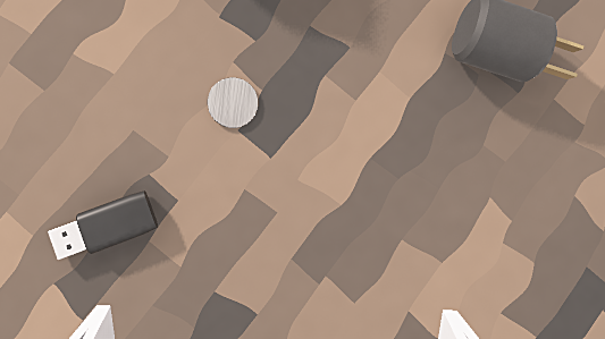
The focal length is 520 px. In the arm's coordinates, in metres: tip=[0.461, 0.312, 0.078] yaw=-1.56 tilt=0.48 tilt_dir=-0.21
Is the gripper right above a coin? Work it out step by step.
Coin: pixel (233, 102)
Going straight down, the gripper lands at: (249, 258)
Offset right in the image ≈ -0.007 m
Offset up in the image ≈ 0.066 m
Image right, in the arm's axes = (cos(yaw), sin(yaw)) = (cos(-1.56), sin(-1.56)) = (0.011, -1.000)
Image up, in the arm's axes = (-sin(yaw), cos(yaw)) = (1.000, 0.011)
Move = offset right × image right + offset up × image up = -0.007 × (0.011, -1.000) + 0.066 × (1.000, 0.011) = (0.066, 0.008) m
Goal = tip + move = (0.461, 0.312) + (0.066, 0.008) = (0.527, 0.320) m
Distance to move = √(0.066² + 0.008²) = 0.066 m
Lined up (within 0.02 m)? 0.066 ≥ 0.02, so no
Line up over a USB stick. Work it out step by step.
USB stick: pixel (104, 226)
Going straight down, the gripper lands at: (249, 258)
Offset right in the image ≈ -0.057 m
Offset up in the image ≈ 0.015 m
Image right, in the arm's axes = (cos(yaw), sin(yaw)) = (cos(-1.56), sin(-1.56)) = (0.011, -1.000)
Image up, in the arm's axes = (-sin(yaw), cos(yaw)) = (1.000, 0.011)
Move = offset right × image right + offset up × image up = -0.057 × (0.011, -1.000) + 0.015 × (1.000, 0.011) = (0.014, 0.057) m
Goal = tip + move = (0.461, 0.312) + (0.014, 0.057) = (0.475, 0.369) m
Distance to move = √(0.014² + 0.057²) = 0.059 m
Lined up before moving (within 0.02 m)? 0.059 ≥ 0.02, so no
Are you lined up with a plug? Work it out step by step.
Plug: pixel (509, 40)
Going straight down, the gripper lands at: (249, 258)
Offset right in the image ≈ 0.102 m
Offset up in the image ≈ 0.091 m
Image right, in the arm's axes = (cos(yaw), sin(yaw)) = (cos(-1.56), sin(-1.56)) = (0.011, -1.000)
Image up, in the arm's axes = (-sin(yaw), cos(yaw)) = (1.000, 0.011)
Move = offset right × image right + offset up × image up = 0.102 × (0.011, -1.000) + 0.091 × (1.000, 0.011) = (0.092, -0.101) m
Goal = tip + move = (0.461, 0.312) + (0.092, -0.101) = (0.553, 0.211) m
Distance to move = √(0.092² + (-0.101)²) = 0.137 m
Lined up (within 0.02 m)? 0.137 ≥ 0.02, so no
